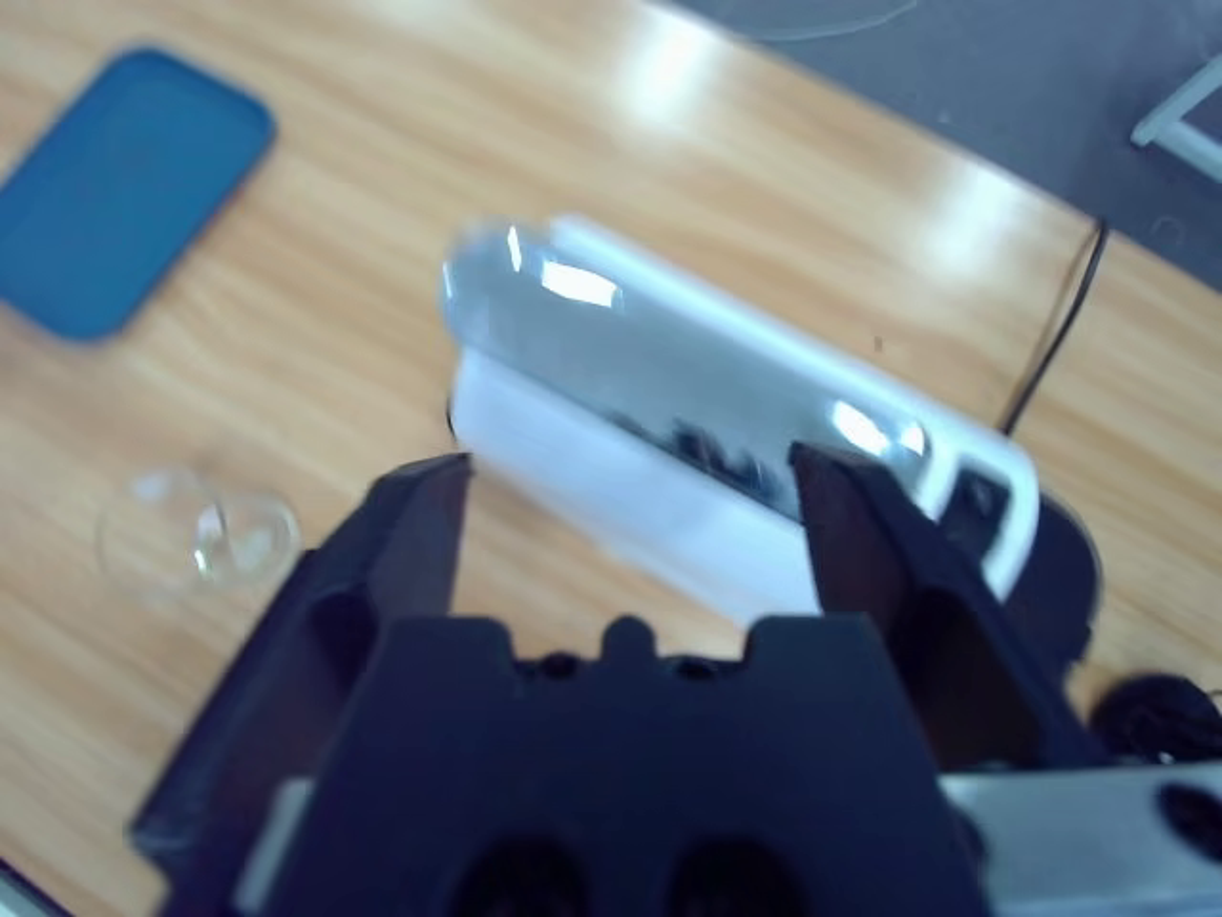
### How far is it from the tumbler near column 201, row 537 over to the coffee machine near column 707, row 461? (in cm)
around 37.9 centimetres

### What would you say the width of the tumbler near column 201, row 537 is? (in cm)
around 8.3 centimetres

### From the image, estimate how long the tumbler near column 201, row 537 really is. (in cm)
around 13.9 centimetres

